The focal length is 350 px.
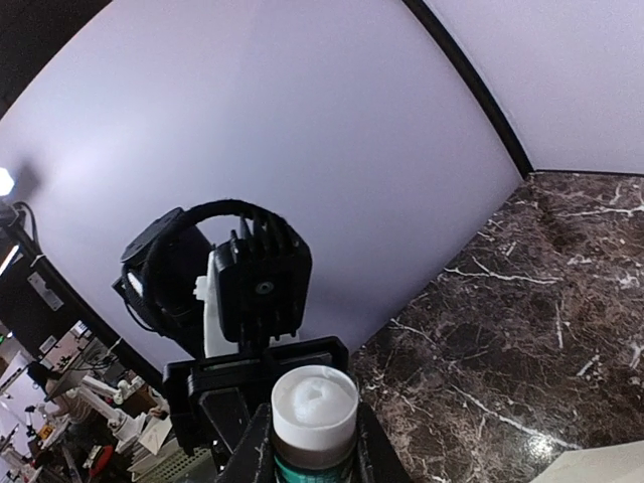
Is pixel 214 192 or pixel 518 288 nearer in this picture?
pixel 518 288

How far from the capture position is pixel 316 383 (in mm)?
81

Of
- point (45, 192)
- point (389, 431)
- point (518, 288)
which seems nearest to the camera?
point (389, 431)

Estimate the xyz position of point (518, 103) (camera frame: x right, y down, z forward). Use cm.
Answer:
(47.3, -31.9, 65.2)

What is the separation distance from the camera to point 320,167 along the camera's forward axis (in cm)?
67.9

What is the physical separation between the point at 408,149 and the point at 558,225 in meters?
0.354

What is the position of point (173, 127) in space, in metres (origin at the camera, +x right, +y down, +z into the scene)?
(-0.270, -0.223, 0.609)

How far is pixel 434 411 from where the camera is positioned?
45.2 centimetres

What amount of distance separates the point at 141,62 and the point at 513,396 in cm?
85.3

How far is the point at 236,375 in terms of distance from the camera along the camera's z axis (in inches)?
6.20

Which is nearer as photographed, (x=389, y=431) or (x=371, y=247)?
(x=389, y=431)

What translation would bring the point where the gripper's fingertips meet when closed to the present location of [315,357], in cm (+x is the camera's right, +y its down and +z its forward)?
(0.1, 1.0, 8.6)

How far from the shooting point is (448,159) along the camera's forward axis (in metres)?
0.734

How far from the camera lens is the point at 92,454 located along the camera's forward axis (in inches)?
80.06

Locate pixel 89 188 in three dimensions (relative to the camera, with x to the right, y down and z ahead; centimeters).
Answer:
(-45.2, -10.8, 59.2)

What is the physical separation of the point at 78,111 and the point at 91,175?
0.458ft

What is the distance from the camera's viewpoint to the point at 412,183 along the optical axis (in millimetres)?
723

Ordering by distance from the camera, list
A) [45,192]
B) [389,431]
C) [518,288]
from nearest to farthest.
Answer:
1. [389,431]
2. [518,288]
3. [45,192]

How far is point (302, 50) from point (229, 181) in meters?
0.308

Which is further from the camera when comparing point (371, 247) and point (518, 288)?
point (371, 247)

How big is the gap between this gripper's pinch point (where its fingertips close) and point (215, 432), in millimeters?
68

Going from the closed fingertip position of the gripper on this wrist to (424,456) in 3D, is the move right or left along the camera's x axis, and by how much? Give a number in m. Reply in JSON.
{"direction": "right", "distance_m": 0.154}

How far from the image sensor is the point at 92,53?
539 mm

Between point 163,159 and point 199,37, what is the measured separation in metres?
0.260

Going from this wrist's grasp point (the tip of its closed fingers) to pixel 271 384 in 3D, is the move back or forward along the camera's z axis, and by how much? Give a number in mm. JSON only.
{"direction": "forward", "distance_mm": 64}

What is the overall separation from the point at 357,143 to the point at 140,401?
4.017ft

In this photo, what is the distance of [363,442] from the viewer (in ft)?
0.233
